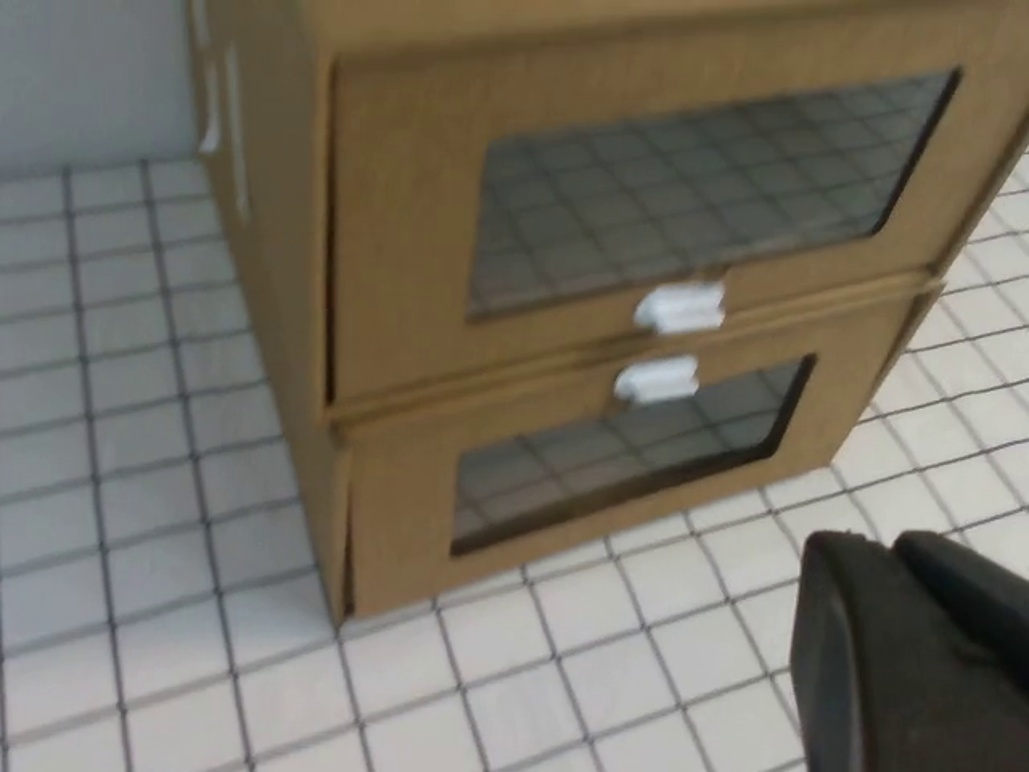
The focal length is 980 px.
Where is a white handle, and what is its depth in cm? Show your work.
Position in the image: (666, 378)
Edge pixels: (614, 388), (695, 375)
Apparent span = √((695 - 614)² + (388 - 375)²) = 82 px
Physical span ≈ 3.5 cm
Depth = focal length × physical span / apparent span = 980 × 3.5 / 82 = 41.8 cm
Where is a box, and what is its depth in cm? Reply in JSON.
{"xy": [402, 135], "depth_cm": 26.6}
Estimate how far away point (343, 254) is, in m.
0.295
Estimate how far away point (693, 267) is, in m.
0.373
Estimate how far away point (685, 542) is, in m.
0.492
